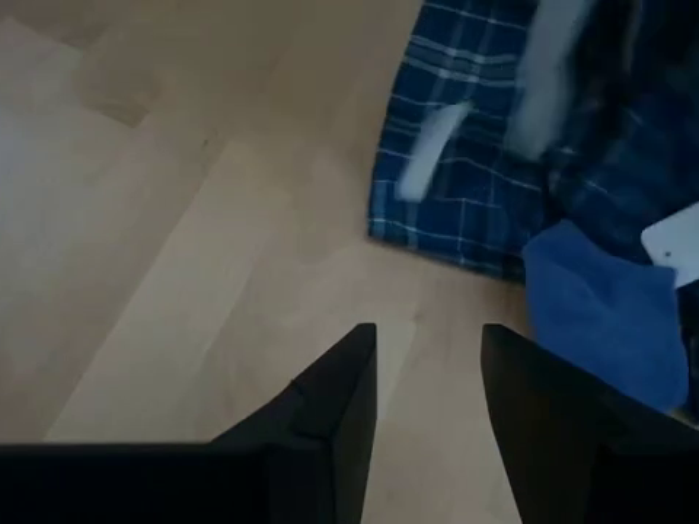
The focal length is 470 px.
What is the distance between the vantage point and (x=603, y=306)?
23.1 cm

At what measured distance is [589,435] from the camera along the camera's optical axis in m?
0.059

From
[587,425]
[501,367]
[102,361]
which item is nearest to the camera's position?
[587,425]

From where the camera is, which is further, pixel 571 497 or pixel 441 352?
pixel 441 352

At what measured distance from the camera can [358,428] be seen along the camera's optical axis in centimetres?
8.2

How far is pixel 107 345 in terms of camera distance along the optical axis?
0.218 meters

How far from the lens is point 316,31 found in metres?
0.286

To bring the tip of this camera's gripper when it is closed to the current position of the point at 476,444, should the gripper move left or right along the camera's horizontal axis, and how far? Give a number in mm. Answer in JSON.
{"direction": "right", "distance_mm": 43}

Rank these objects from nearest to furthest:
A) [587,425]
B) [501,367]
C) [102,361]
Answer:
[587,425] < [501,367] < [102,361]

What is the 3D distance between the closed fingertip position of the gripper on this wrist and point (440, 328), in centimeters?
13.8

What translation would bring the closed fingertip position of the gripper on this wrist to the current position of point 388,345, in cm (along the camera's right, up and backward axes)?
(0.0, -2.2, -12.8)

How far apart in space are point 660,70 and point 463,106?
105mm

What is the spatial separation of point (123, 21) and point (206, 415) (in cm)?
21.6

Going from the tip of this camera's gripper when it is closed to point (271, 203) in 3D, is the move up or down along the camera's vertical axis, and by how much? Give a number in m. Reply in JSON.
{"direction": "up", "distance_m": 0.051}

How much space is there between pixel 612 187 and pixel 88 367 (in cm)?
26.9

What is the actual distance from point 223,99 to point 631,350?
0.256 meters

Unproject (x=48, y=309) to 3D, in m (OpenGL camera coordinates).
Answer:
(-0.133, -0.021, -0.219)

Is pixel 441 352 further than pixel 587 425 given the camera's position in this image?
Yes

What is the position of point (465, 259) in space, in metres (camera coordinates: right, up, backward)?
(0.062, 0.001, -0.249)

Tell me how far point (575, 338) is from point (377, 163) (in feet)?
0.453

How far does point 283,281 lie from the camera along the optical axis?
0.782ft

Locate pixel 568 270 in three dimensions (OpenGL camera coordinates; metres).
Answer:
(0.111, -0.004, -0.230)

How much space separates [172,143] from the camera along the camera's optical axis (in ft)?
0.825

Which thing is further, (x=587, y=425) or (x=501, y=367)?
(x=501, y=367)

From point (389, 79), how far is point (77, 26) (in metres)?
0.170

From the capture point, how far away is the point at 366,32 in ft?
0.958

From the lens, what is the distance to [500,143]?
0.871ft
